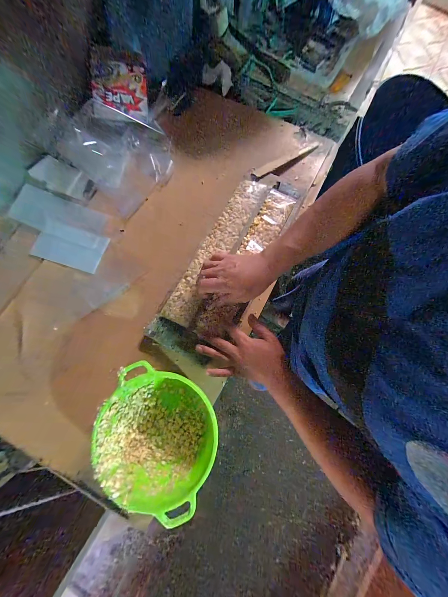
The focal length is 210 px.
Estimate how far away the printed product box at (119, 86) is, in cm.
54.7
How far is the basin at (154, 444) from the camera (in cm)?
39.9
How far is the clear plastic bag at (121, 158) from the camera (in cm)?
55.6
